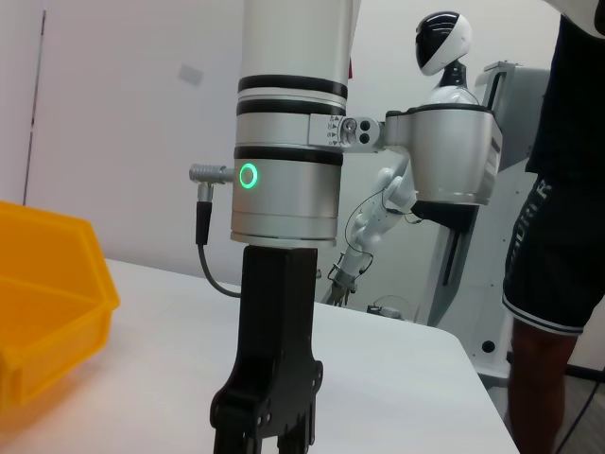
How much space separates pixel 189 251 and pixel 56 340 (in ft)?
1.37

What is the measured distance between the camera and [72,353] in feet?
1.37

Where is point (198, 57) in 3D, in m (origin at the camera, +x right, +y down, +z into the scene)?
(-0.129, -0.229, 0.771)

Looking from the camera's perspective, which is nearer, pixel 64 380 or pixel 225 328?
pixel 64 380

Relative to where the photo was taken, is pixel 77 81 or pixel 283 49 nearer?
pixel 283 49

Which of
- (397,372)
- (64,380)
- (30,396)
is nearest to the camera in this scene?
(30,396)

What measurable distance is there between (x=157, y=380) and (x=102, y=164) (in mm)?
410

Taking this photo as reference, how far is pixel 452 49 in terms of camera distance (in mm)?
1933

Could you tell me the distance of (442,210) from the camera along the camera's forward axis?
198.1cm

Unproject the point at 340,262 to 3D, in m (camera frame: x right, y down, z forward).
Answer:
(0.156, 0.116, 2.010)

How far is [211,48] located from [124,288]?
33.4cm

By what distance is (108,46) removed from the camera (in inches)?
30.35

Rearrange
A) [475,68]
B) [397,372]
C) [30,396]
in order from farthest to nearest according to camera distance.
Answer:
[475,68] → [397,372] → [30,396]

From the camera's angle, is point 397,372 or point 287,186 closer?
point 287,186

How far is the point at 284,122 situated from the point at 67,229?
27.6 centimetres

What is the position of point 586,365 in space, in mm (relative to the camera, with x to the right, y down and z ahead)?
(1315, 618, 2635)

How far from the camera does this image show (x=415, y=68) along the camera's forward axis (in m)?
2.39

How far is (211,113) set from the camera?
782mm

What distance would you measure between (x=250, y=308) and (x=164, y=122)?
0.57 metres

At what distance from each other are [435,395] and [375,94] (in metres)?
1.99

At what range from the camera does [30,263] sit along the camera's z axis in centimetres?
47.1

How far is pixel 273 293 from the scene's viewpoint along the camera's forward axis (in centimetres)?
26.4

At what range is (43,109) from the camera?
2.572ft
